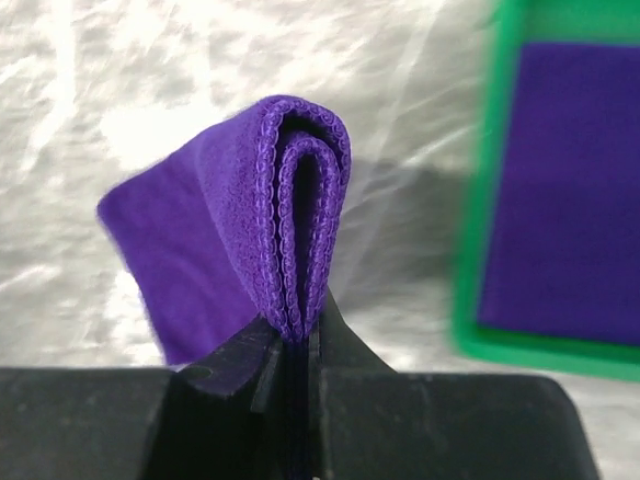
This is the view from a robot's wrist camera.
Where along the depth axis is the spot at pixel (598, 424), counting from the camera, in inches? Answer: 12.0 inches
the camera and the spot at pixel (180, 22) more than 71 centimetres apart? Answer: No
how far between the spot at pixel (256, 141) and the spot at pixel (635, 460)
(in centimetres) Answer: 35.8 centimetres
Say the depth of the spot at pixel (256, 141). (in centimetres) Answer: 11.3 centimetres
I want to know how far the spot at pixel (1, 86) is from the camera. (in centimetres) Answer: 33.2 centimetres
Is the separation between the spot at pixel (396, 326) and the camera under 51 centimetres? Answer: Yes
